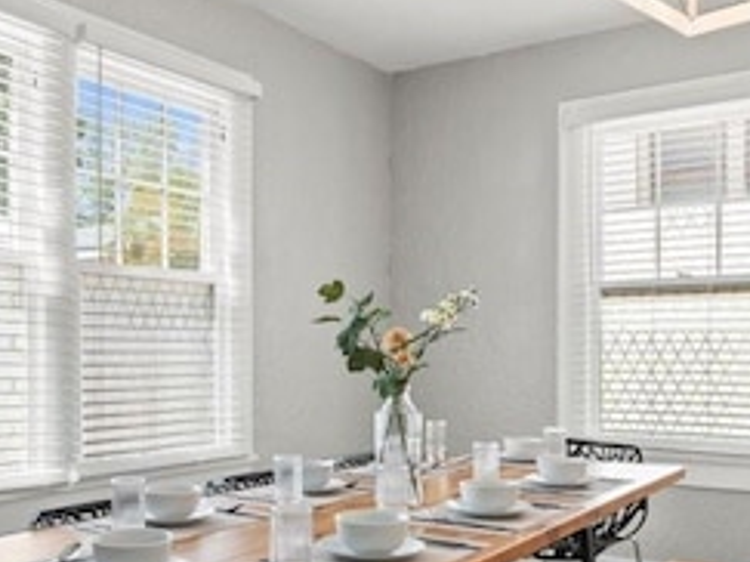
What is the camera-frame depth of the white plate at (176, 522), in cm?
220.0
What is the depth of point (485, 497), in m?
2.18
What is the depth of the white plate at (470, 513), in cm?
218.4
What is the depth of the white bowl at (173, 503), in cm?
215.4
